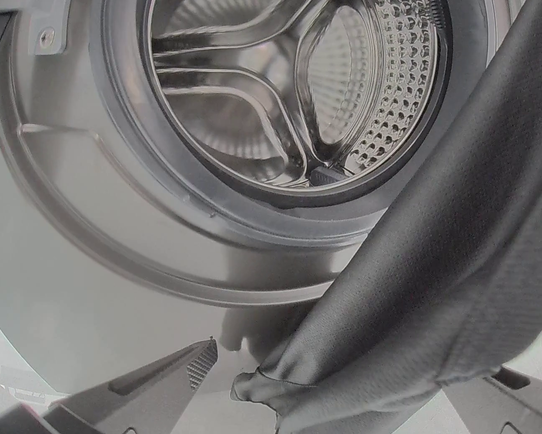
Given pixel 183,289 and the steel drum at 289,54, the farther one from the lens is the steel drum at 289,54.
